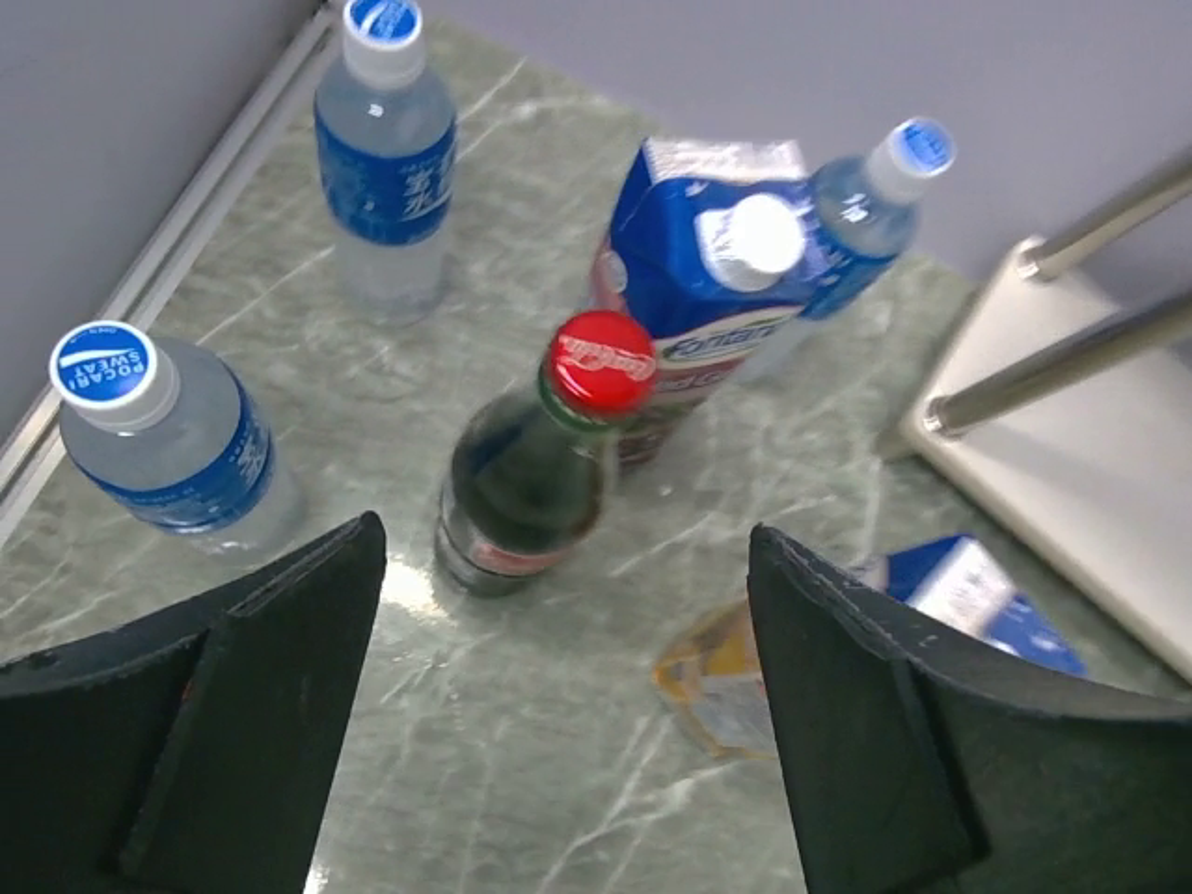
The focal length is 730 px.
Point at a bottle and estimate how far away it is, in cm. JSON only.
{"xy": [382, 103], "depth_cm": 29.6}
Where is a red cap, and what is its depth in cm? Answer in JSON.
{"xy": [602, 367], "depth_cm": 17.0}
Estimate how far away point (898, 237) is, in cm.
36.2
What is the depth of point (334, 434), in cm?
43.3
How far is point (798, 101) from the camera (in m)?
0.510
